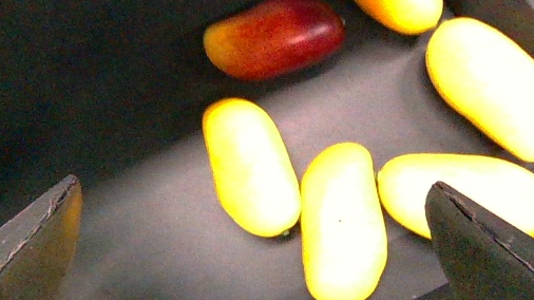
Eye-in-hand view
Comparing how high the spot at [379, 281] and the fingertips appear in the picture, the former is lower.
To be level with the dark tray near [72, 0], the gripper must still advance 0.364 meters.
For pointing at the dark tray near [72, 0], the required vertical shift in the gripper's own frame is down.
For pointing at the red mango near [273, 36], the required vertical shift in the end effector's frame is down.
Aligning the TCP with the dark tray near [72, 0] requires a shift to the left.
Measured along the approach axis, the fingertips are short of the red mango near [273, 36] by 0.255 meters.
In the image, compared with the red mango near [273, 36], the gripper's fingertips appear lower.
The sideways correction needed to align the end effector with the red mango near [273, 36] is 0.037 meters to the right.
